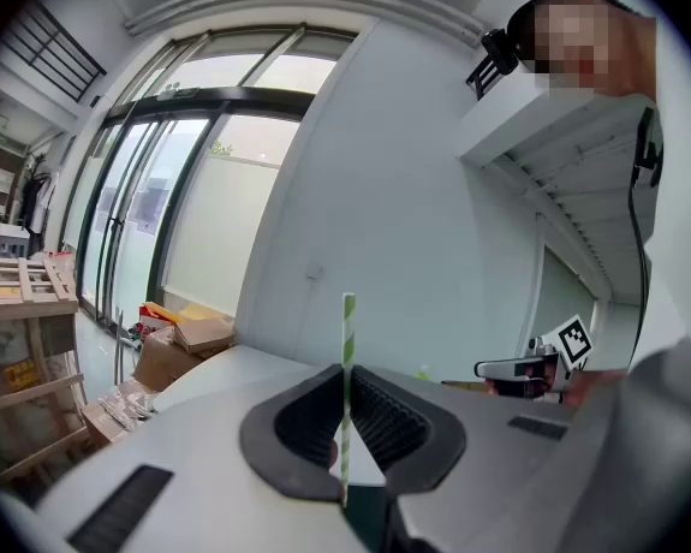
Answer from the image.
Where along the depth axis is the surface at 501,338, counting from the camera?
It's 46.3 in away.
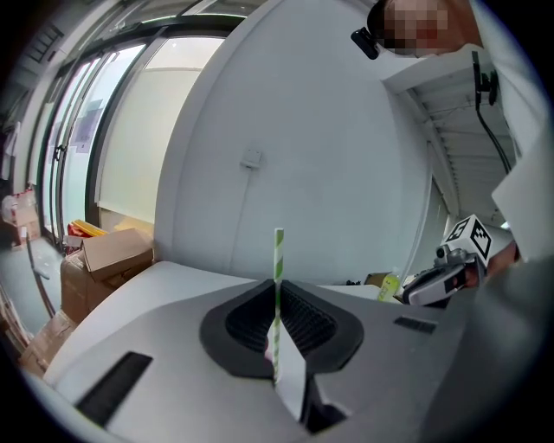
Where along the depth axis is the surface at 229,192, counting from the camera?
It's 20.6 in away.
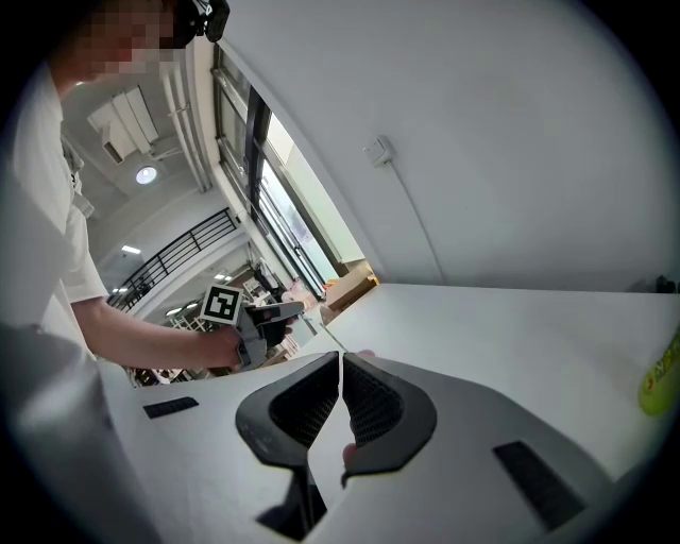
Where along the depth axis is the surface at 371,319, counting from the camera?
It's 22.8 in away.
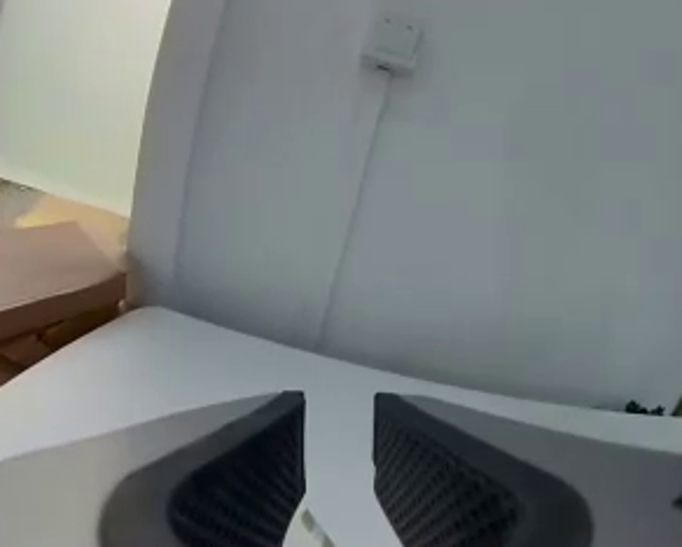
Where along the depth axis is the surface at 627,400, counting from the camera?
It's 28.8 in away.
